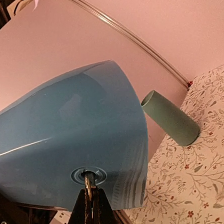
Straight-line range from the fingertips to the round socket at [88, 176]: 15 mm.
